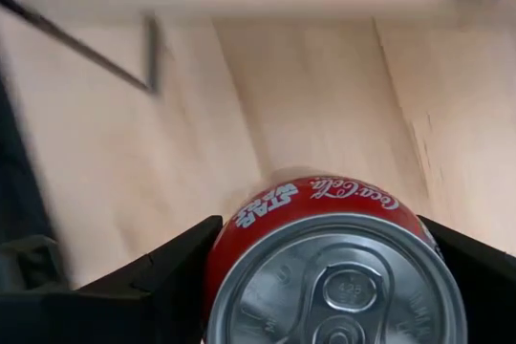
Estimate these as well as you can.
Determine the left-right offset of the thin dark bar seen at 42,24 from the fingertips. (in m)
It's 0.238 meters left.
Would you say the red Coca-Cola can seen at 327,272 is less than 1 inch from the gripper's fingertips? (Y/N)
N
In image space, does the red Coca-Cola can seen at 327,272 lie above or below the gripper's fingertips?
In the image, the red Coca-Cola can seen at 327,272 is below the gripper's fingertips.
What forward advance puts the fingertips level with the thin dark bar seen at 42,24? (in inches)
8.4 inches along the approach axis.
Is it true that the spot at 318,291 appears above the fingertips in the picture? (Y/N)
N.
